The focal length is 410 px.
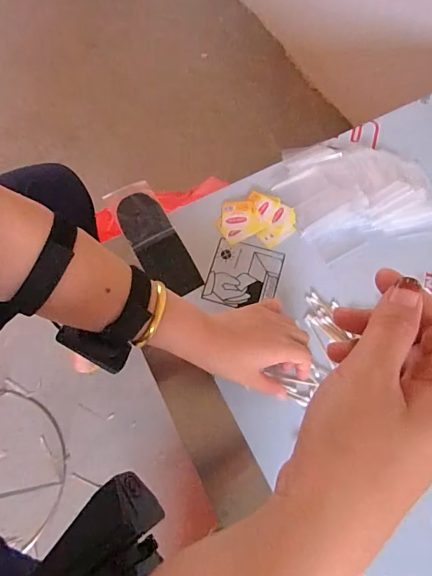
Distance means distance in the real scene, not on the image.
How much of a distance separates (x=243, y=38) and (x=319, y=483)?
1.539m

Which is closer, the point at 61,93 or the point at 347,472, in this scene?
the point at 347,472

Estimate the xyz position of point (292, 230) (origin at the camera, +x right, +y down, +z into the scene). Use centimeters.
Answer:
(10.5, -7.9, 55.4)

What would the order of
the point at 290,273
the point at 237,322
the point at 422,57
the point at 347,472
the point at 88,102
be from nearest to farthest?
the point at 347,472, the point at 237,322, the point at 290,273, the point at 422,57, the point at 88,102

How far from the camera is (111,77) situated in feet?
4.378

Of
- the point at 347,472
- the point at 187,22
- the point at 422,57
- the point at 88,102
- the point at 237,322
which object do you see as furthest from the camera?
the point at 187,22

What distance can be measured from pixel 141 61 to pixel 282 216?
3.630 feet

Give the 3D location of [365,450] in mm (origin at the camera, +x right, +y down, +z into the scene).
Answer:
(56, 61, 154)

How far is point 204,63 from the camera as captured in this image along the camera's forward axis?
1.362 metres

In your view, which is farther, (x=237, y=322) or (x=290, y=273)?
(x=290, y=273)

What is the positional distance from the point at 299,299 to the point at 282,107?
0.924 m

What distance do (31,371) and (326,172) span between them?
0.763 metres

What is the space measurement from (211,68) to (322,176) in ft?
3.217

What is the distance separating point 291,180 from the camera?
0.580 meters

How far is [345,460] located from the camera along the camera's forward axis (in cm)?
15.4

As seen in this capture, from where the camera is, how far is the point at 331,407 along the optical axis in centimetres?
16.7

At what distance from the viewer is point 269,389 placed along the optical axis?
436 millimetres

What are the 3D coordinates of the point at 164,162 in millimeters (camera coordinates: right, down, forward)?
(-148, -360, 1166)

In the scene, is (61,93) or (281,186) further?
(61,93)

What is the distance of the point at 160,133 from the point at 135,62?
0.378 metres

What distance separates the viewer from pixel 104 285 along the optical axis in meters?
0.338

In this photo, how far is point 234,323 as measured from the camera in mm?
420

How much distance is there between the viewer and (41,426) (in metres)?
0.892
